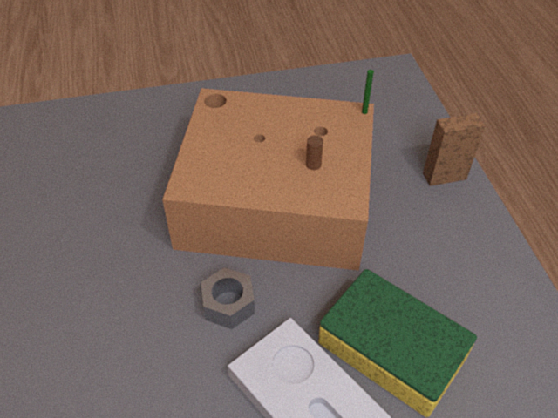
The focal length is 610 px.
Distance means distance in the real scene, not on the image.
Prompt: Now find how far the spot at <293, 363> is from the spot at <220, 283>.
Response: 9 cm

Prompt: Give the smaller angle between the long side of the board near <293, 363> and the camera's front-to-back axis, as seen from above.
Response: 41 degrees

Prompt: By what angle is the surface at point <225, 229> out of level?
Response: 90 degrees

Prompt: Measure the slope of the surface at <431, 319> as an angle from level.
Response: 0 degrees

